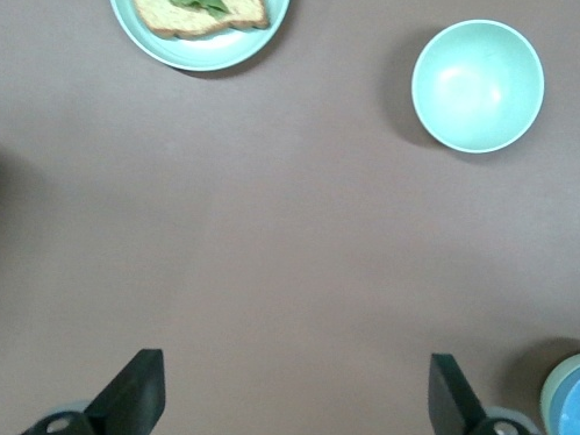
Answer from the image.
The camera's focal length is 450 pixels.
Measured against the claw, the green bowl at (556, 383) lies right.
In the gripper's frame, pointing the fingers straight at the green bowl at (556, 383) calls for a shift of 0.26 m right and 0.16 m down.
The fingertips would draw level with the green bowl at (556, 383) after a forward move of 0.31 m.
